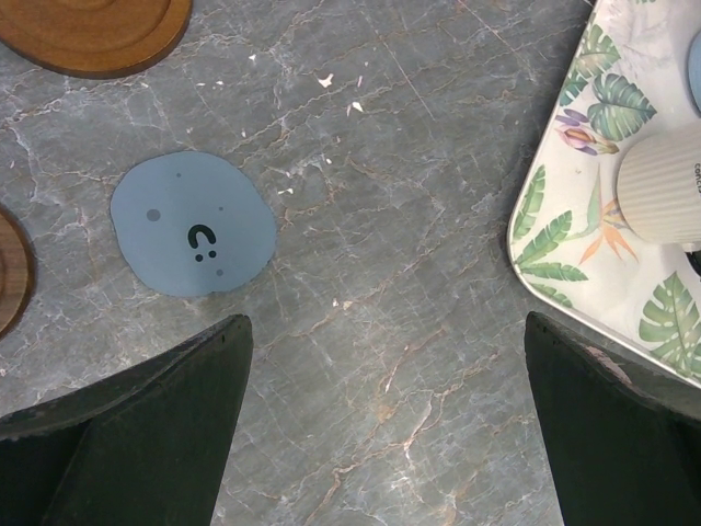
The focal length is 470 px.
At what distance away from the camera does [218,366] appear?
0.403 feet

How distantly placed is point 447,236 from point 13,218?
24.8 centimetres

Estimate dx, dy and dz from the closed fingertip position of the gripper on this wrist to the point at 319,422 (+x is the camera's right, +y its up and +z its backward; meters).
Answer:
(-0.030, -0.079, -0.143)

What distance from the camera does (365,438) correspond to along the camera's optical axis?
0.298 m

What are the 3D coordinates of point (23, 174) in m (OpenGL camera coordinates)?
(-0.169, 0.046, -0.260)

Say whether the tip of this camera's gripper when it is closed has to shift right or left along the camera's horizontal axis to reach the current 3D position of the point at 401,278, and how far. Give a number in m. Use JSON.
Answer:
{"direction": "right", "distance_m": 0.023}

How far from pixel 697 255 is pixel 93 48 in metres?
0.440

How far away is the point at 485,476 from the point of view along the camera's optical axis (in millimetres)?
318

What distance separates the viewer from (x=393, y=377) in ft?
1.003

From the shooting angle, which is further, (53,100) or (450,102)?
(450,102)

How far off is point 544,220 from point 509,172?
4.4cm

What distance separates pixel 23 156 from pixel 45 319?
0.086 m

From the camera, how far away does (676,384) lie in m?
0.083

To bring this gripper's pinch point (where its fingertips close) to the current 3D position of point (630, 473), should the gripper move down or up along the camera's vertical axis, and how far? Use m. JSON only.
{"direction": "down", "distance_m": 0.018}

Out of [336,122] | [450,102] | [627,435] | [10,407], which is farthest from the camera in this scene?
[450,102]

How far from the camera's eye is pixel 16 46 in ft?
0.833

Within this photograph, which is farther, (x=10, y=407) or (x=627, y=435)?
(x=10, y=407)

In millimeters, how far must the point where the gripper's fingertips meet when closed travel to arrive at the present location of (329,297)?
151

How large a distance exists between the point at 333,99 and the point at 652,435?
0.903ft

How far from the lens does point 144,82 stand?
0.277 metres

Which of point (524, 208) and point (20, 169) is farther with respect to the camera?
point (524, 208)

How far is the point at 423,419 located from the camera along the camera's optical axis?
0.309 m

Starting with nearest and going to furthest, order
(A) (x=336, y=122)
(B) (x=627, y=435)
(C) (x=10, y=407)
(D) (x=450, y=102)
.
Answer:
(B) (x=627, y=435) < (C) (x=10, y=407) < (A) (x=336, y=122) < (D) (x=450, y=102)

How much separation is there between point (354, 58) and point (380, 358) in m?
0.196

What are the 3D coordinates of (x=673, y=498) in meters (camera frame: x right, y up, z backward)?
(0.049, -0.035, -0.066)

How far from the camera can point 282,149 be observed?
0.295 metres

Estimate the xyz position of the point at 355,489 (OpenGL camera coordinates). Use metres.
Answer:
(0.004, -0.141, -0.295)
